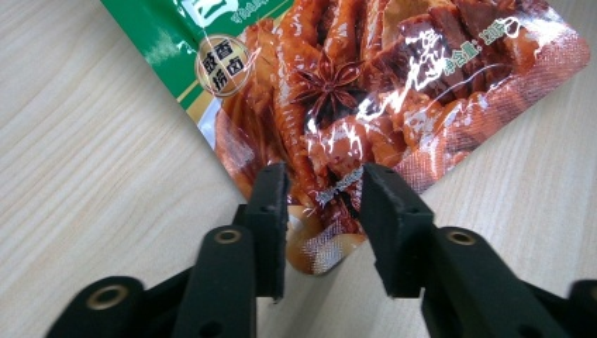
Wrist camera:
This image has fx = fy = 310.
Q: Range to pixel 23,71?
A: 15.6 centimetres
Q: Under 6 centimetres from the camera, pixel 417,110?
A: No
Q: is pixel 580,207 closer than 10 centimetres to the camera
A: No
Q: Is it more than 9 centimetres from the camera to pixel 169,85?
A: Yes
